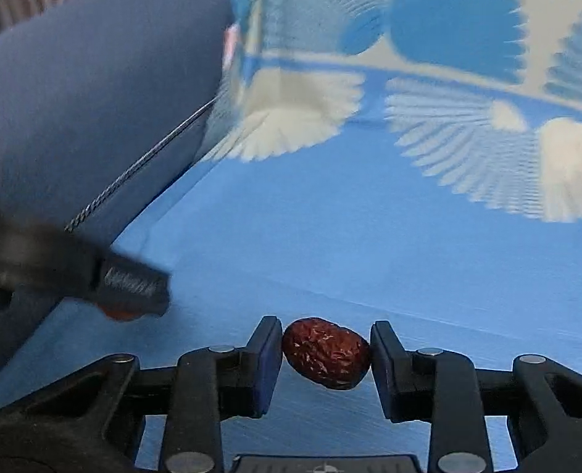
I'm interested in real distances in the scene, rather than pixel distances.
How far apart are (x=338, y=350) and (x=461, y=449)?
0.224 ft

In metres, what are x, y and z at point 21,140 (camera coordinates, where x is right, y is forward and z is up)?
(-0.182, 0.268, 0.062)

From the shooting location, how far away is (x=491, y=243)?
0.989ft

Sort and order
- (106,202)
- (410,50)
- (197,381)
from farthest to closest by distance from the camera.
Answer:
(410,50) > (106,202) > (197,381)

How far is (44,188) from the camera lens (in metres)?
0.290

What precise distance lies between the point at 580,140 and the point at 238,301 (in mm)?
328

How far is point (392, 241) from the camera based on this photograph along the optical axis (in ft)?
1.046

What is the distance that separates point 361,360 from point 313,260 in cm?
19.2

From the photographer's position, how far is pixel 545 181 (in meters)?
0.334

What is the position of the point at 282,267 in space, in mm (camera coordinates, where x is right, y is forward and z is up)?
(-6, 317, -21)

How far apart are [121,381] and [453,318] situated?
0.738ft

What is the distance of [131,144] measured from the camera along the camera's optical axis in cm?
36.1

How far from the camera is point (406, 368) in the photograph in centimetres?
10.3

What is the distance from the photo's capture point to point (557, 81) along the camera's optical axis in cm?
36.4

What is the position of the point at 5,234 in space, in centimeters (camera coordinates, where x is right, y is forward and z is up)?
(-7.5, 10.5, 0.0)

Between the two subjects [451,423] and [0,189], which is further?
[0,189]

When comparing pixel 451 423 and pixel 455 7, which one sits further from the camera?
pixel 455 7

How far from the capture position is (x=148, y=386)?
0.089 metres

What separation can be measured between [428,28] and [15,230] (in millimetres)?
401

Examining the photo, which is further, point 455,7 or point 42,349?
point 455,7

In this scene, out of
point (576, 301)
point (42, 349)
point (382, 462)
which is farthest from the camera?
point (42, 349)

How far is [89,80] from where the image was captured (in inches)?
12.39

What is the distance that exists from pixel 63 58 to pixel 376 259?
0.278m
